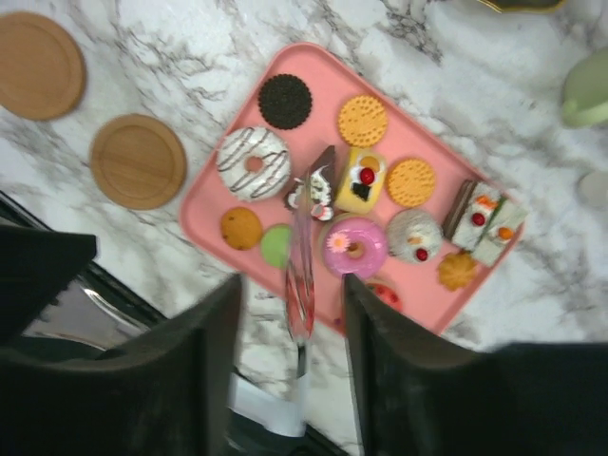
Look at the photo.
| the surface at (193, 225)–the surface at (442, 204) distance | 25 centimetres |
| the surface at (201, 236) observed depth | 38 centimetres |
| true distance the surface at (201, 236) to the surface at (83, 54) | 20 centimetres |
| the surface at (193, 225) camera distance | 37 centimetres |
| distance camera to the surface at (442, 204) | 38 centimetres |
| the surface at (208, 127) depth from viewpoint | 36 centimetres |
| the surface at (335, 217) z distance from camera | 37 centimetres |
